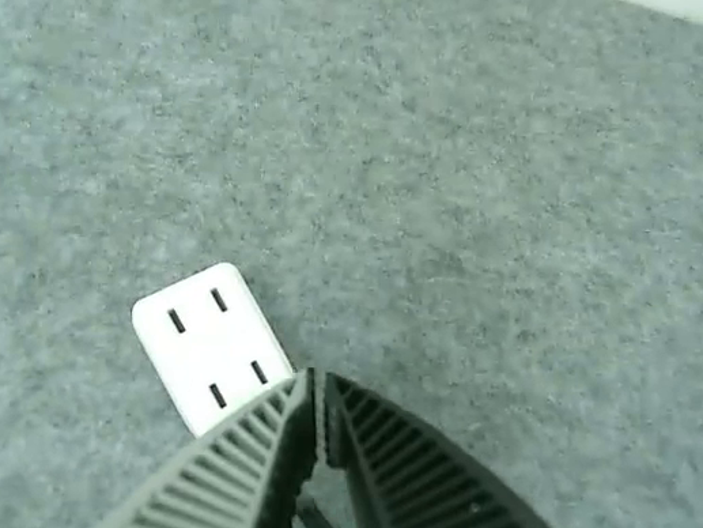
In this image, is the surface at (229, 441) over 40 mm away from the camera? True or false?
true

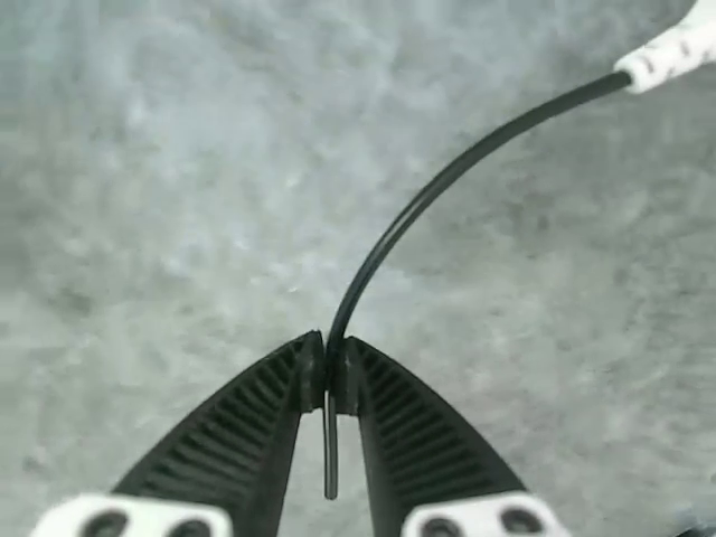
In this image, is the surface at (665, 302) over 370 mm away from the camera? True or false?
false

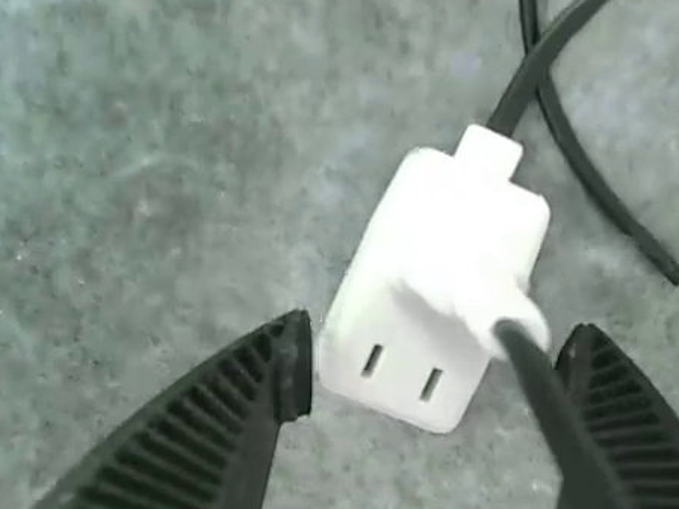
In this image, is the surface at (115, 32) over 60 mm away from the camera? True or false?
true

